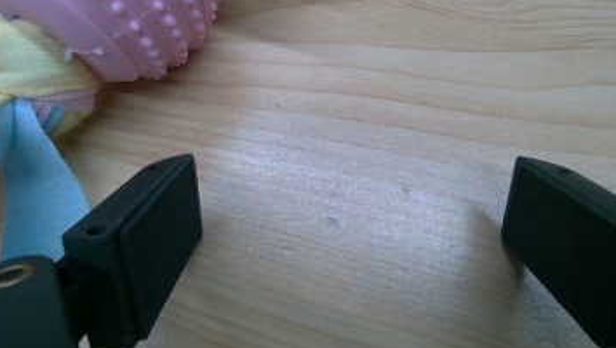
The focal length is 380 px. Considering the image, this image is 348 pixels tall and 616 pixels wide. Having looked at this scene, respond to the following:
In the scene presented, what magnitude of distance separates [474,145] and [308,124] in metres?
0.050

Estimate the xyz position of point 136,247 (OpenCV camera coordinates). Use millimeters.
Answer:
(-28, 12, 64)

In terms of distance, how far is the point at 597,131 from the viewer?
11.0 cm

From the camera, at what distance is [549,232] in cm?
7.4

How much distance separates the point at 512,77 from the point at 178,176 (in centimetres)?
10.8

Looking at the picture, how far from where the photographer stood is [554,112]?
0.374 feet

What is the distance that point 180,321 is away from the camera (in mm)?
93

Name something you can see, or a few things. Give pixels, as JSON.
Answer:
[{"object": "pink ball rope toy", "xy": [101, 7]}]

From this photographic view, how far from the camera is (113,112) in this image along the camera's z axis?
12.0 cm

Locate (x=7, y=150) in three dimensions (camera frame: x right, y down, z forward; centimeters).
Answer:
(-7.3, -0.6, 9.4)

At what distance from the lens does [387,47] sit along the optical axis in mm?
128

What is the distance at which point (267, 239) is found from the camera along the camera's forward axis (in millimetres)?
101

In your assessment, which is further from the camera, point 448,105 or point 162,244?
point 448,105

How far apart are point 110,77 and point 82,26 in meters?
0.018

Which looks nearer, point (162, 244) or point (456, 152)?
point (162, 244)

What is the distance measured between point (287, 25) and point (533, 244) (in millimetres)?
103

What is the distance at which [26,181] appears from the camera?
9.8 cm
